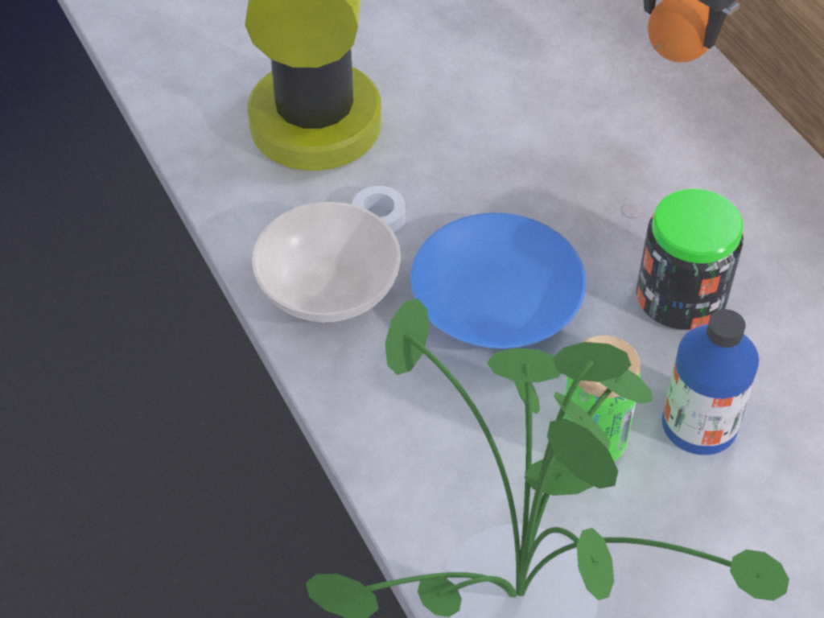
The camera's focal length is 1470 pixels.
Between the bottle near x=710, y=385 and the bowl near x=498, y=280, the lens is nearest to the bottle.
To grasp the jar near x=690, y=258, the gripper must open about 0.3 ft.
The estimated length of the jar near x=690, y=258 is 0.4 ft.
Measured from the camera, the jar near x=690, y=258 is 4.3 ft away.
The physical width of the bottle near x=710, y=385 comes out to 0.2 ft.
